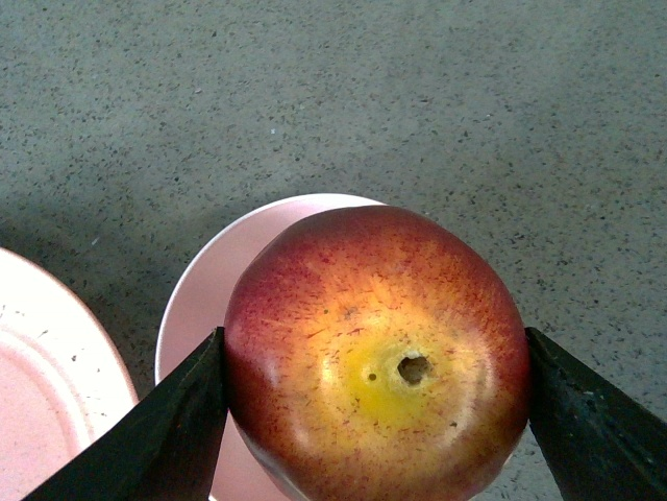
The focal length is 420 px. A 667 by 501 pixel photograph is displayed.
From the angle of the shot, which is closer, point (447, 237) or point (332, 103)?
point (447, 237)

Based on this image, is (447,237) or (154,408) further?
(447,237)

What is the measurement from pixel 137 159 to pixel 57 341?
3.84 inches

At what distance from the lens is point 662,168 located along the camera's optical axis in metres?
0.236

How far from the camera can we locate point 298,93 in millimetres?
239

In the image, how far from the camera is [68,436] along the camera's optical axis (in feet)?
0.531

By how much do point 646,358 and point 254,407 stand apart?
0.198 metres

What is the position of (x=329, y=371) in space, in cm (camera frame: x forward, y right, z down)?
(7.9, -0.1, 2.2)

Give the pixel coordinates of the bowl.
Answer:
(203, 307)

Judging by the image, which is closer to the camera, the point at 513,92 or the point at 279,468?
the point at 279,468

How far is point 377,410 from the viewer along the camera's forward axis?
78 mm

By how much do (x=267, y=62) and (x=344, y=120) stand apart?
61 mm

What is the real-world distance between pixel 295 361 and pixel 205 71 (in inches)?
8.46

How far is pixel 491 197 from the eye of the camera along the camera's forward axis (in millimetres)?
222

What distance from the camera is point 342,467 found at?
0.077 m

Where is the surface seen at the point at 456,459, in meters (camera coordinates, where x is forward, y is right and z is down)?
(0.078, 0.024, 0.038)

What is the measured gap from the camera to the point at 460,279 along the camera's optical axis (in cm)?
8.6

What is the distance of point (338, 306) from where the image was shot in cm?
8.1
